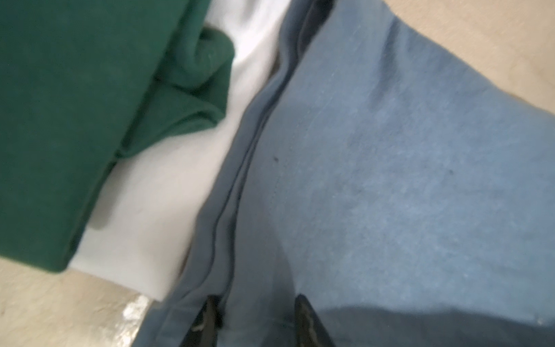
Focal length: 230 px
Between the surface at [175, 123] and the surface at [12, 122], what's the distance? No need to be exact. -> 4 centimetres
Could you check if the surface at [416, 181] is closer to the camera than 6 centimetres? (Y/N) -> N
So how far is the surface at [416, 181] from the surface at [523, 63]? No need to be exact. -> 10 centimetres
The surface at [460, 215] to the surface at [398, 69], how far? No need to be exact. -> 7 centimetres
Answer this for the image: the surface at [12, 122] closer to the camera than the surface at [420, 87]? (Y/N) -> Y
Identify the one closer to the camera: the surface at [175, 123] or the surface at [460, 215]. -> The surface at [175, 123]
